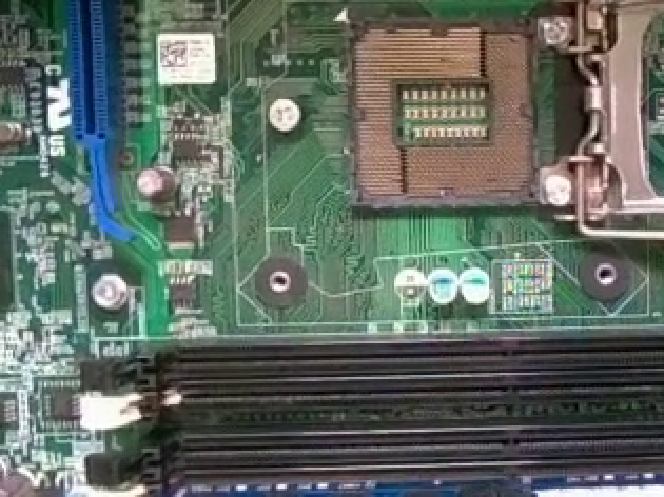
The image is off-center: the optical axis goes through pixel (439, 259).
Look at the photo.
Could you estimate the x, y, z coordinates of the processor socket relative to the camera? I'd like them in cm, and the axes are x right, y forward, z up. 0.1, 18.9, 3.2
